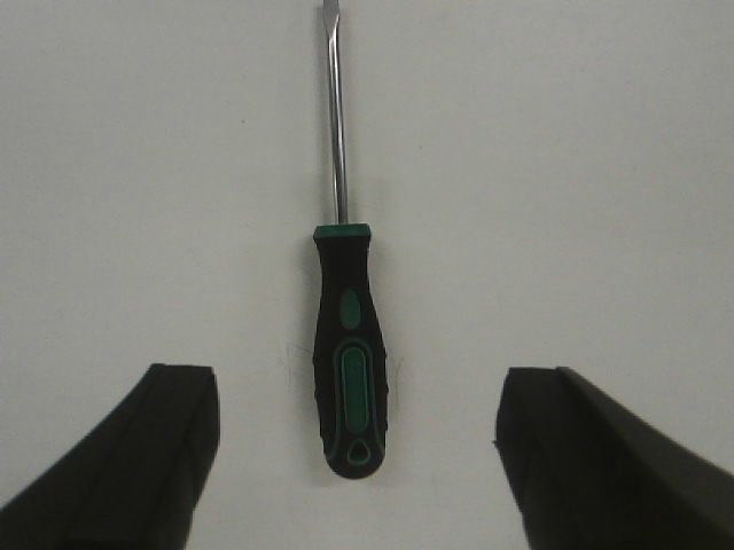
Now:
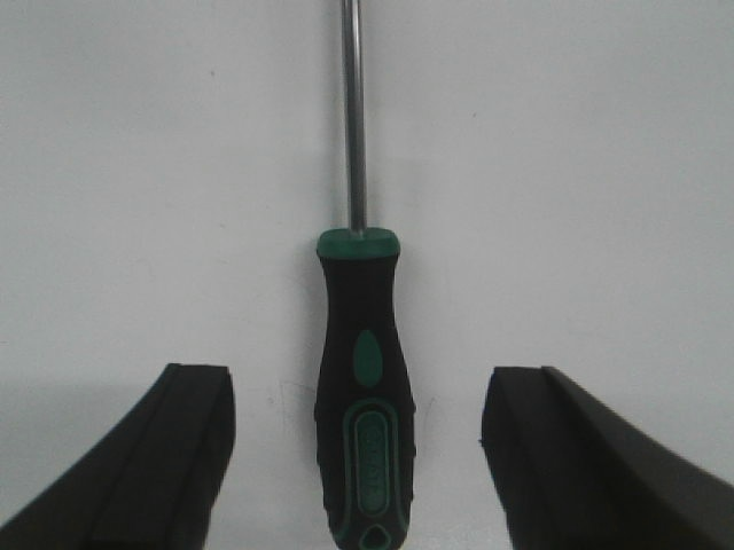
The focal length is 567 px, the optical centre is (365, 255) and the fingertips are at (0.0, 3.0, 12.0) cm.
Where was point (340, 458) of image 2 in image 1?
[331, 385]
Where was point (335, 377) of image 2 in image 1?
[327, 322]
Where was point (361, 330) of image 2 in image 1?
[345, 289]
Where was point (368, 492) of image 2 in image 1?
[354, 411]
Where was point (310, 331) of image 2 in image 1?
[309, 304]
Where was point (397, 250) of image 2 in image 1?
[370, 233]
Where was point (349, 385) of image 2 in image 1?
[336, 328]
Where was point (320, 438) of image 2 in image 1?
[317, 378]
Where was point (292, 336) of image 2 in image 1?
[295, 309]
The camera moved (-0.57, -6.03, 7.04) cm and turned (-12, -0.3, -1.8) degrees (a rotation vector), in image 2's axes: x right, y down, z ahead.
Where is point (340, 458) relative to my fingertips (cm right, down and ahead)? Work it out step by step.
Match in image 1: (331, 385)
Lens distortion: small
Corrected for the turn = (331, 385) rotated by (12, 0.3, 1.8) degrees = (333, 263)
Parallax in y = 263 − 458 = -195 px
Pixels from centre = 263 − 255 = 8 px
Depth = (focal length × move down − pixels from centre × move ahead) ÷ parallax = (567 × (-6.03) − 8 × 7.04) ÷ (-195) = (-3419.01 − 56.32) ÷ (-195) = -3475.33 ÷ (-195) = 17.8 cm
Right of the camera = (x − centre x) × depth ÷ focal length = (340 − 365) × 17.8 ÷ 567 = -0.8 cm
Down from the camera = (y − centre y) × depth ÷ focal length = (458 − 255) × 17.8 ÷ 567 = 6.4 cm
Offset = (right, down, depth) − fingertips = (-0.8, 6.4, 17.8) − (0.0, 3.0, 12.0) = (-0.8, 3.4, 5.8) cm
Between the fingers? no
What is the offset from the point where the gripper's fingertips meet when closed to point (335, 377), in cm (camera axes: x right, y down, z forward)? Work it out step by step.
Match in image 1: (327, 322)
Lens distortion: small
Corrected for the turn = (327, 322) rotated by (12, 0.3, 1.8) degrees = (330, 202)
Parallax in y = 202 − 377 = -175 px
Pixels from centre = 202 − 255 = -53 px
Depth = (focal length × move down − pixels from centre × move ahead) ÷ parallax = (567 × (-6.03) − (-53) × 7.04) ÷ (-175) = (-3419.01 − (-373.12)) ÷ (-175) = -3045.89 ÷ (-175) = 17.4 cm
Right of the camera = (x − centre x) × depth ÷ focal length = (335 − 365) × 17.4 ÷ 567 = -0.9 cm
Down from the camera = (y − centre y) × depth ÷ focal length = (377 − 255) × 17.4 ÷ 567 = 3.7 cm
Offset = (right, down, depth) − fingertips = (-0.9, 3.7, 17.4) − (0.0, 3.0, 12.0) = (-0.9, 0.7, 5.4) cm
Between the fingers? no
